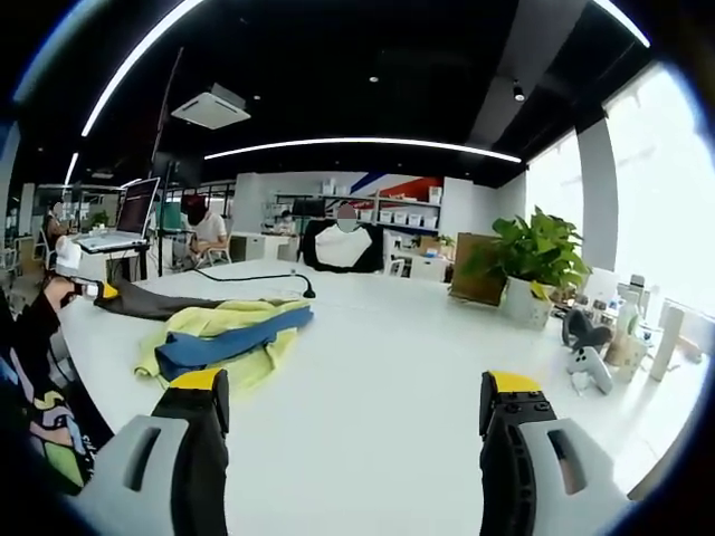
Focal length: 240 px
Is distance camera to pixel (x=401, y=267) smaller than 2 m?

No

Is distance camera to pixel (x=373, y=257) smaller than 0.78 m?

No

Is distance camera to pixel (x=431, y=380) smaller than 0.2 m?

No

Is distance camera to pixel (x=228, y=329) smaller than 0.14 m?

No

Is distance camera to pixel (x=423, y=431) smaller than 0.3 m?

Yes

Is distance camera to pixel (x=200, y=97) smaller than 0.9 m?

No

